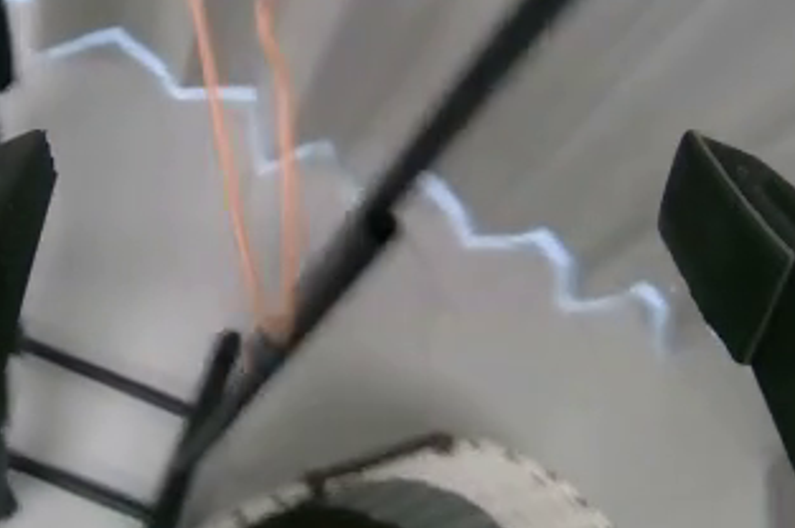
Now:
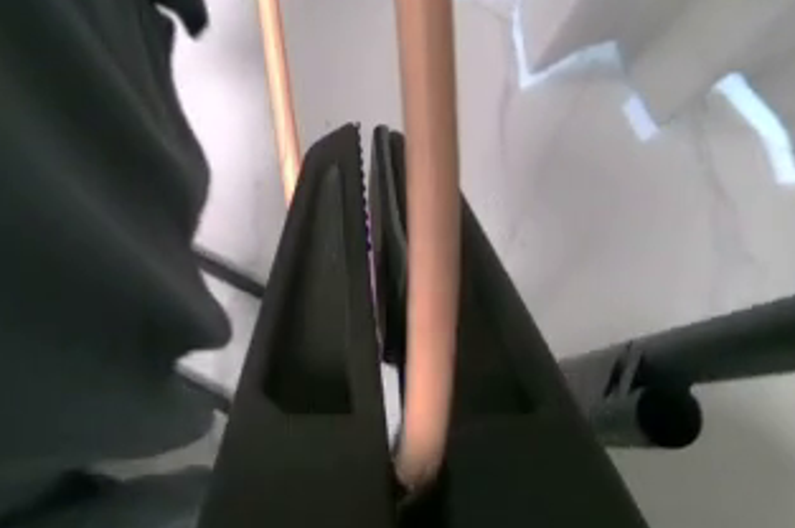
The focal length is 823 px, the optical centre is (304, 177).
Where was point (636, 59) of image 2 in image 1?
[348, 153]
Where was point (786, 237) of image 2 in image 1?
[470, 289]
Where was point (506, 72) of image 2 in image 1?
[247, 163]
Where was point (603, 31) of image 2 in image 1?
[320, 129]
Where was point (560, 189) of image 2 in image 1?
[296, 257]
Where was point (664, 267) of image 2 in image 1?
[382, 317]
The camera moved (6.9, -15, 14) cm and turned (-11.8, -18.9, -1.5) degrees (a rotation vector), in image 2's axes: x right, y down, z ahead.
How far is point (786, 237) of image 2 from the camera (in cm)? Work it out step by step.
Match in image 1: (470, 289)
Lens distortion: small
Corrected for the turn = (470, 289) rotated by (11.8, 18.9, 1.5) degrees = (782, 129)
Parallax in y = 129 - 237 = -108 px
Pixels from centre = 129 - 177 = -48 px
Depth = (focal length * move down - pixels from centre * move ahead) / parallax = (823 * (-15) - (-48) * 14) / (-108) = (-12345 - (-672)) / (-108) = -11673 / (-108) = 108.1 cm
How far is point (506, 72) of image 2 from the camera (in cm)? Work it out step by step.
Match in image 1: (247, 163)
Lens distortion: small
Corrected for the turn = (247, 163) rotated by (11.8, 18.9, 1.5) degrees = (529, -12)
Parallax in y = -12 - 72 = -84 px
Pixels from centre = -12 - 177 = -189 px
Depth = (focal length * move down - pixels from centre * move ahead) / parallax = (823 * (-15) - (-189) * 14) / (-84) = (-12345 - (-2646)) / (-84) = -9699 / (-84) = 115.5 cm
